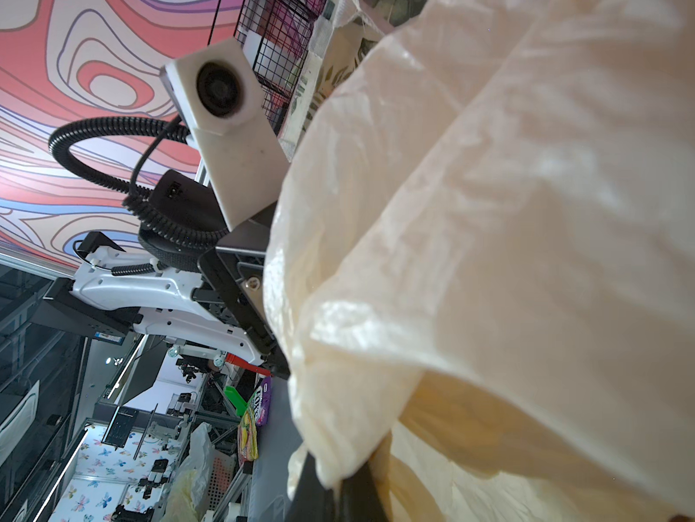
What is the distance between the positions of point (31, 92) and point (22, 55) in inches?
2.33

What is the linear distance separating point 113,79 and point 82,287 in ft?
1.550

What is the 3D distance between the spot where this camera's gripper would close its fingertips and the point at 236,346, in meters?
0.378

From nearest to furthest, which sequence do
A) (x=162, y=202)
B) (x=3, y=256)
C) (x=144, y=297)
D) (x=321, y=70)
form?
(x=162, y=202) < (x=321, y=70) < (x=144, y=297) < (x=3, y=256)

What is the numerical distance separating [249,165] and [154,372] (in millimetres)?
1147

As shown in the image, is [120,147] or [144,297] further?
[120,147]

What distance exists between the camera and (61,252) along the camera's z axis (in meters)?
0.687

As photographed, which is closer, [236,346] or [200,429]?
[236,346]

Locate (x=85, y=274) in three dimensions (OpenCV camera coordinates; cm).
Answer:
(-29.8, 1.4, 31.9)

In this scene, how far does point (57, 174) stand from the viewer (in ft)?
2.011

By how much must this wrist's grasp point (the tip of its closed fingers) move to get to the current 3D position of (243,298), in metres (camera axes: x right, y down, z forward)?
(-0.054, -0.031, 0.068)

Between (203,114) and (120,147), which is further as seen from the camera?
(120,147)

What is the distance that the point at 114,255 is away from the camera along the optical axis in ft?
1.101

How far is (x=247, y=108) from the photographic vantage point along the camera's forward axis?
14.1 cm

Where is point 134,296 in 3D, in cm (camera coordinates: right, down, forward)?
(-22.9, 3.5, 30.5)

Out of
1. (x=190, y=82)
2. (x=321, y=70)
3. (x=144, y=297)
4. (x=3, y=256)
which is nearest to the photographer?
(x=190, y=82)

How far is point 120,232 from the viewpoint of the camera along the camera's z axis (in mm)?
689

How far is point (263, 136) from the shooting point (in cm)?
15.1

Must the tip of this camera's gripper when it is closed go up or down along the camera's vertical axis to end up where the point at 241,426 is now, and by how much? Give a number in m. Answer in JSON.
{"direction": "down", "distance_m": 0.416}

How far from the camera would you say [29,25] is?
19.71 inches

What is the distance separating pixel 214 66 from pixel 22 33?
2.363 feet

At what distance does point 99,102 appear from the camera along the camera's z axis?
1.866 ft

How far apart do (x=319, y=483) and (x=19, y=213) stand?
0.948 meters

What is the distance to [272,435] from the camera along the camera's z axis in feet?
2.394

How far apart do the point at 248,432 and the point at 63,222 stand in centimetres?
68.1

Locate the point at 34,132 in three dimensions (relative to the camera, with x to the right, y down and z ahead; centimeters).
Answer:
(-64.6, -24.8, 57.3)
